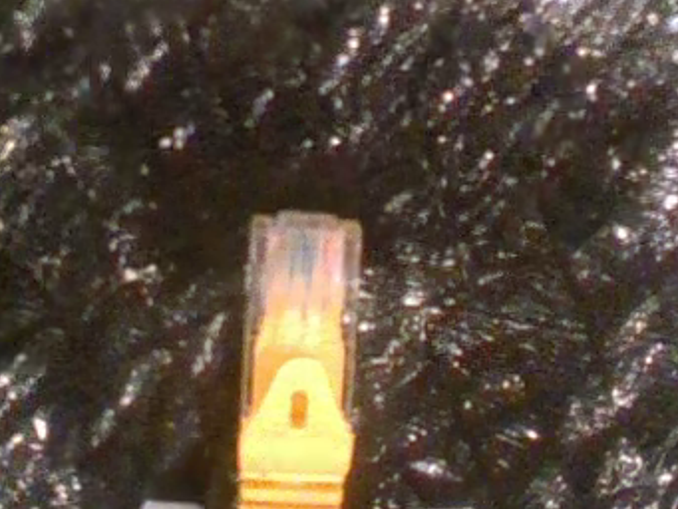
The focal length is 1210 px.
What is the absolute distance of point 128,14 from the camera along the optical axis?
0.118 metres

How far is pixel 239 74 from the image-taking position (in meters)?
0.123

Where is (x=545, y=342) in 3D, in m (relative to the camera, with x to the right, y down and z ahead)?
(0.024, 0.010, 0.142)

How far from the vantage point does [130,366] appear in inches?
5.31

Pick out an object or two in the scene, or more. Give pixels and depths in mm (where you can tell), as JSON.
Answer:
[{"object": "black bubble-wrap mat", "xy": [659, 199], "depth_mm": 138}, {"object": "cable", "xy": [299, 458]}]

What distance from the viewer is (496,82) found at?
5.07 inches

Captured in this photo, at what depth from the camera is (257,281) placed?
0.420ft

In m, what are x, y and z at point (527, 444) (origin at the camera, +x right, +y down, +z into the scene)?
(0.023, 0.023, 0.147)

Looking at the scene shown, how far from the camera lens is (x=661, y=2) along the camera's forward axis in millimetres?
129

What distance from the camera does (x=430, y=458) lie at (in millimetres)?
146

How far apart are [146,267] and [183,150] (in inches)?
0.55

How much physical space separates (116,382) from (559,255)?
0.171 ft

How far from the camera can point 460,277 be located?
0.137 meters

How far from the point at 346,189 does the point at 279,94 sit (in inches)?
0.51

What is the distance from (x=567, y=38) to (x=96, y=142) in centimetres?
5.0
